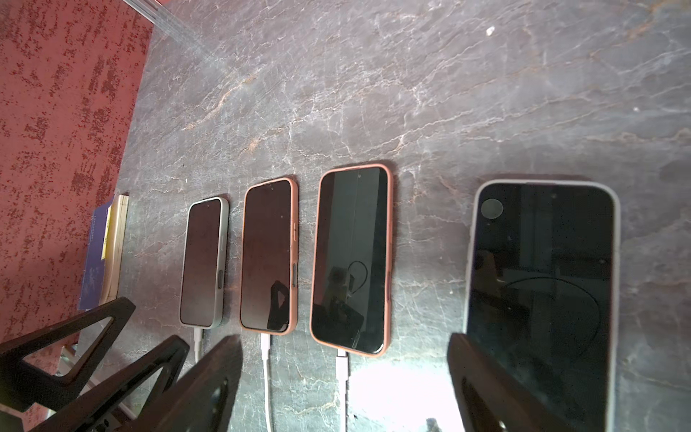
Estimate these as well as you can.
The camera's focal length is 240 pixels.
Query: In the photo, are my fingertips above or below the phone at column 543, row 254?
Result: In the photo, the fingertips are below the phone at column 543, row 254.
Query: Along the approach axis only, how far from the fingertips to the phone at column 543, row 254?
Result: 6.6 cm along the approach axis.
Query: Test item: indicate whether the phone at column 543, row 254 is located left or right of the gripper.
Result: Right, judging by the image.
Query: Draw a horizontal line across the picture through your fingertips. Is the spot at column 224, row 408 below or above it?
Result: The spot at column 224, row 408 appears below the fingertips in the picture.
